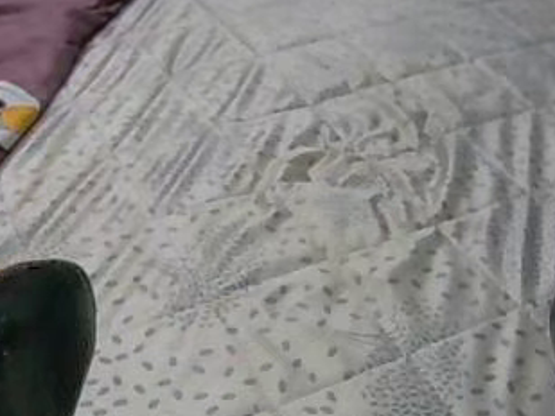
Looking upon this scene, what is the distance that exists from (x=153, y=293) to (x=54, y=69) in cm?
29.6

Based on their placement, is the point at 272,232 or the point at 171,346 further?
the point at 272,232

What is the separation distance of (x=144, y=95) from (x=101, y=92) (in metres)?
0.042

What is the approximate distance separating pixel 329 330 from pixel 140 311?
129mm

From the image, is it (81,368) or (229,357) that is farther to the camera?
(229,357)

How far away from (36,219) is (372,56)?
38.0cm

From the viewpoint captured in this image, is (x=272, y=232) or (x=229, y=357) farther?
(x=272, y=232)

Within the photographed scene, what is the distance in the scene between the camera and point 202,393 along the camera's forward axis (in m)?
0.444

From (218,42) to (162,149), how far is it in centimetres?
18.9

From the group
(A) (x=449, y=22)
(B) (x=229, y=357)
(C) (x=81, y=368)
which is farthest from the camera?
(A) (x=449, y=22)

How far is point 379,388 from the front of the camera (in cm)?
45.0

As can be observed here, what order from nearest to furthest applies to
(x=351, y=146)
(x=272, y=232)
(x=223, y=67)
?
(x=272, y=232), (x=351, y=146), (x=223, y=67)

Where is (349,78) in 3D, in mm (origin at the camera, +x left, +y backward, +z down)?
(-70, -725, -126)

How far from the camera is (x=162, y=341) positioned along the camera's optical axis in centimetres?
47.4

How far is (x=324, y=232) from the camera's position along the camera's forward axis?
0.556 meters

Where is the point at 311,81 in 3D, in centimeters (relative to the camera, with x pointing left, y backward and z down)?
(-3.3, -71.7, -12.2)

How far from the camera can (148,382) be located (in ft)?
1.473

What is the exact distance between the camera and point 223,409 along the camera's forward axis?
0.435 meters

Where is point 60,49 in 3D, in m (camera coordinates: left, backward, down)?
(0.211, -0.714, -0.152)

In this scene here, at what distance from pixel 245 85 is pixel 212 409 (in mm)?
364

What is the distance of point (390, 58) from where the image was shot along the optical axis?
0.754 meters

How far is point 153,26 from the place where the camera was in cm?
79.2

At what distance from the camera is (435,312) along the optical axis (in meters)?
0.498
